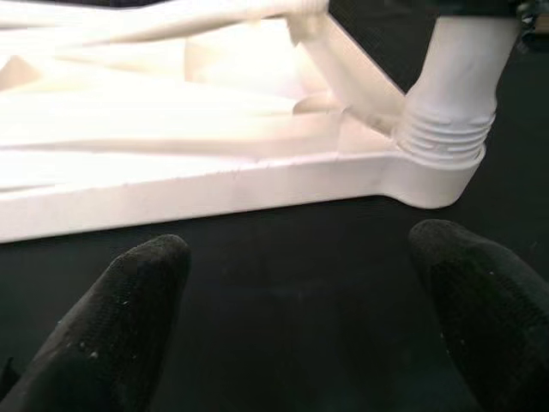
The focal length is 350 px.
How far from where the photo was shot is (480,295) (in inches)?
2.65

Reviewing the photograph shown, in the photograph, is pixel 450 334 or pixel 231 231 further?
pixel 231 231

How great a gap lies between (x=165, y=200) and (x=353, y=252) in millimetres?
111

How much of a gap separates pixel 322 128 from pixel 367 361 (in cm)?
13.5

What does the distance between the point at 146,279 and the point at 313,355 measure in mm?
108

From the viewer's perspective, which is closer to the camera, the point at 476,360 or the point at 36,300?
the point at 476,360

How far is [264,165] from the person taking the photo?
18.9cm

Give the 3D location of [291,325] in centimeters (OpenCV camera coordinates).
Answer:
(0.6, 5.7, 16.7)

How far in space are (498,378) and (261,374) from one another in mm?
105

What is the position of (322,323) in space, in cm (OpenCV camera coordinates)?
(2.2, 5.6, 16.8)

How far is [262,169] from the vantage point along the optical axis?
0.189 m

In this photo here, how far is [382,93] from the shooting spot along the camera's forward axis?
0.813ft

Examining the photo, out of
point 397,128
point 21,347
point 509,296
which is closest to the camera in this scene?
point 509,296

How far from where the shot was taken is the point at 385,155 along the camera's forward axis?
19.6 cm

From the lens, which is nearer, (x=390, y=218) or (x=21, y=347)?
(x=21, y=347)

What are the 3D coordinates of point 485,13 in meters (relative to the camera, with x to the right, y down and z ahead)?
(0.090, -0.085, 0.147)

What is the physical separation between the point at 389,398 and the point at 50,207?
0.627 ft

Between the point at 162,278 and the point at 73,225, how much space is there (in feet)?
0.479

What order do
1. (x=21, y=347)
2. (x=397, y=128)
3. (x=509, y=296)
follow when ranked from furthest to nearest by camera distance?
(x=397, y=128) > (x=21, y=347) > (x=509, y=296)

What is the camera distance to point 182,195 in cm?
19.2

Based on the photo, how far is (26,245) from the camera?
0.192 meters

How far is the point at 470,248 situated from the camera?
0.076 metres

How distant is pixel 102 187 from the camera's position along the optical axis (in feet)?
0.595
